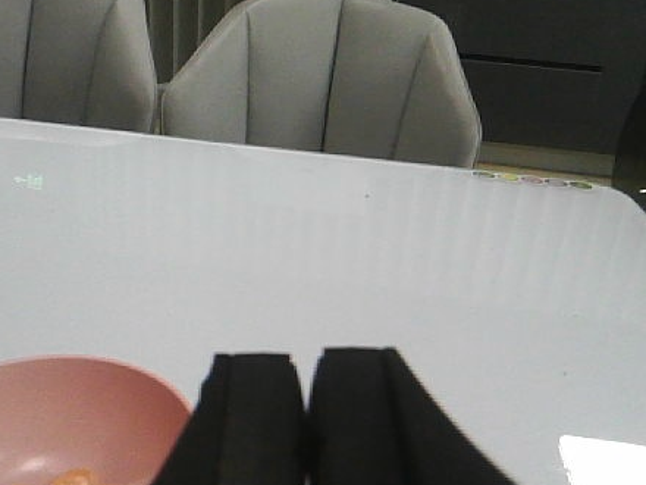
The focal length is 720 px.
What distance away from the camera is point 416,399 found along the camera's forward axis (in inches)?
3.99

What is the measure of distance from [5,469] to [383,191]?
0.519 meters

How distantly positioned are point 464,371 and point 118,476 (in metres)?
0.238

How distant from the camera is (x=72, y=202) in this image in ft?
2.214

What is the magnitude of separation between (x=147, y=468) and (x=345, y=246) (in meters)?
0.334

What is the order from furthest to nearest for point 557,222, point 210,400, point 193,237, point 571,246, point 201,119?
point 201,119 → point 557,222 → point 571,246 → point 193,237 → point 210,400

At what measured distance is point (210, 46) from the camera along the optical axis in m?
1.097

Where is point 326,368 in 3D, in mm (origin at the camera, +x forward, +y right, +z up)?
(112, 1, -19)

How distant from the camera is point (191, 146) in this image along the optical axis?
86.3 centimetres

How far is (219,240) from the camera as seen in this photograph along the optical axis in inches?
24.85

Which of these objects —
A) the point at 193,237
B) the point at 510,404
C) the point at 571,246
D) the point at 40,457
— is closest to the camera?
the point at 40,457

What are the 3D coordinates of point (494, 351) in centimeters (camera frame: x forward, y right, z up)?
(51.5, 11.9, -7.6)

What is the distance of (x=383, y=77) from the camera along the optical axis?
1.118 metres

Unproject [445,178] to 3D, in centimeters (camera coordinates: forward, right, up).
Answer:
(84.8, 14.3, 7.5)

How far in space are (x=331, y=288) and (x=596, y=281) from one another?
0.239 m

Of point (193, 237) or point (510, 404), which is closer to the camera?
point (510, 404)

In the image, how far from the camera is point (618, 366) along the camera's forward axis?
51.8cm

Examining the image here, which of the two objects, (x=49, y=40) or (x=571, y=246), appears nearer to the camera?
(x=571, y=246)

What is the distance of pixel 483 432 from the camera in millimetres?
432

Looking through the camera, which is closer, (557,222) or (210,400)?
(210,400)

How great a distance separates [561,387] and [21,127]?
0.691m

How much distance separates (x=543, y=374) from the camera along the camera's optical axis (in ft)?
1.632

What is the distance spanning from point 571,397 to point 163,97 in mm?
772
